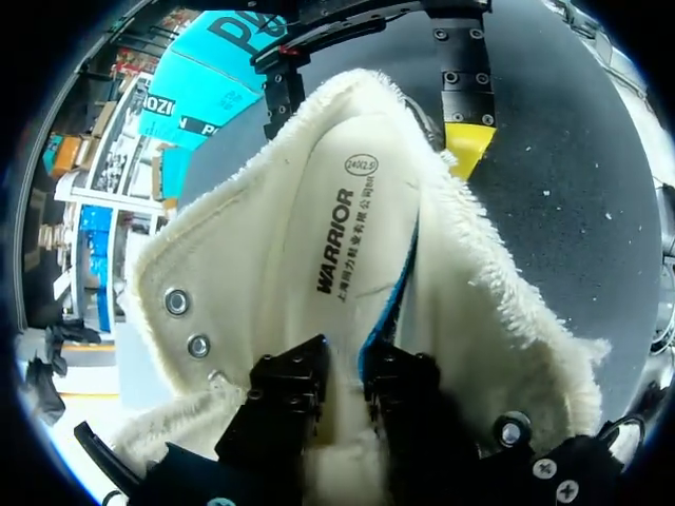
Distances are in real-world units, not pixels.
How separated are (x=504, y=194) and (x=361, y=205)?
7.2 cm

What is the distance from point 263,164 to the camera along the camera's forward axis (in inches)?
3.62

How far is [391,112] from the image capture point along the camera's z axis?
0.303 ft

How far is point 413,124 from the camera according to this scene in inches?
3.23

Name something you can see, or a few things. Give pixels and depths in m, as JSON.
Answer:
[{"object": "insole", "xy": [338, 242], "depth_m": 0.107}]

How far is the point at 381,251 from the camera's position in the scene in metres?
0.100

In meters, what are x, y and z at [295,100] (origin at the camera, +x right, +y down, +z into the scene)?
(-0.028, -0.092, 0.103)

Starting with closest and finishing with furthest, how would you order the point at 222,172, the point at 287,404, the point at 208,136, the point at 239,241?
the point at 287,404
the point at 239,241
the point at 222,172
the point at 208,136

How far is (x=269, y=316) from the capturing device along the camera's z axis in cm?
9.9

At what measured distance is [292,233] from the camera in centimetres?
10.9

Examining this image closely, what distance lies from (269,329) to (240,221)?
0.168 ft

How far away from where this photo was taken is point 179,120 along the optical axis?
243 mm

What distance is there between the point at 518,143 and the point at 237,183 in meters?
0.138

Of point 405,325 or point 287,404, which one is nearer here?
point 287,404

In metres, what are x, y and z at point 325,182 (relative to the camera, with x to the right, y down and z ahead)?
(-0.009, -0.039, 0.109)

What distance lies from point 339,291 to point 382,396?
0.178ft

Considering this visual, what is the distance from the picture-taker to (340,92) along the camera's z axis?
93mm

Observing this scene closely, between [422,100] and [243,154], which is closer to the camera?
[422,100]
